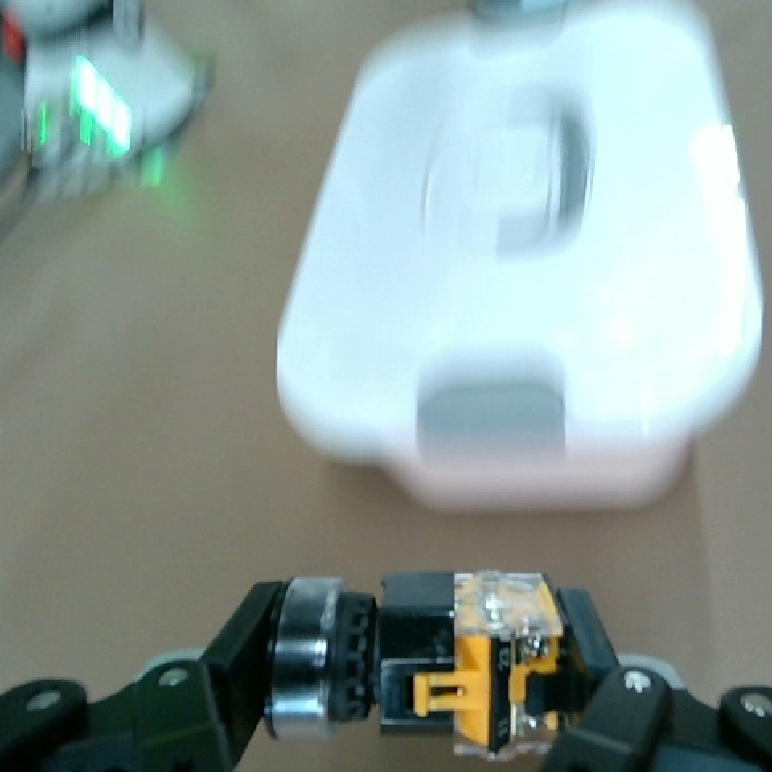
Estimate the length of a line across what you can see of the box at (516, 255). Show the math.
Real size ≈ 24.1 cm
Edge pixels: (301, 255), (756, 255)
Size in the image = 756 − 301 = 455 px
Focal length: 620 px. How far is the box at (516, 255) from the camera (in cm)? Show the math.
Depth = focal length × real size ÷ size in the image = 620 × 24.1 ÷ 455 = 32.8 cm
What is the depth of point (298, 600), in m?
0.14
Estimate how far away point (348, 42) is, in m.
0.81
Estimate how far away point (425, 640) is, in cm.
13.1
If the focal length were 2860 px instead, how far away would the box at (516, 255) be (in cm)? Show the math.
Depth = focal length × real size ÷ size in the image = 2860 × 24.1 ÷ 455 = 151.5 cm
